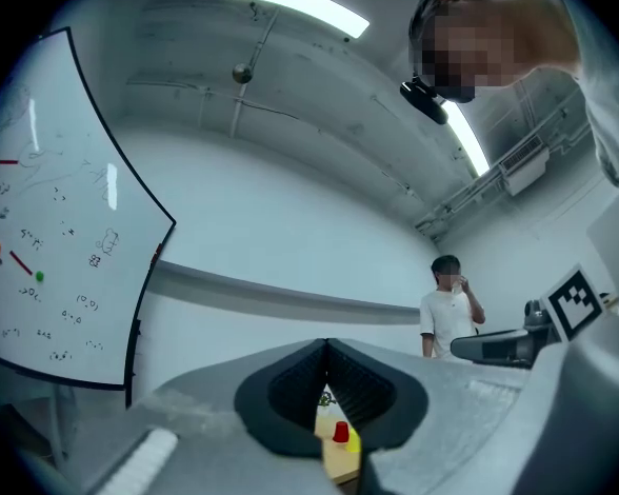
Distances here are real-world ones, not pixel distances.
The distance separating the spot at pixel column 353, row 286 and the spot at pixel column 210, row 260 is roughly 1.00 meters.
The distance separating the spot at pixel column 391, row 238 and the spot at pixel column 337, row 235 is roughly 0.91 meters.
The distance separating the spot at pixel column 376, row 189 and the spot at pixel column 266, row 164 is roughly 1.50 meters.
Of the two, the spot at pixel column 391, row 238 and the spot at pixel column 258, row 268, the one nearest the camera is the spot at pixel column 258, row 268.
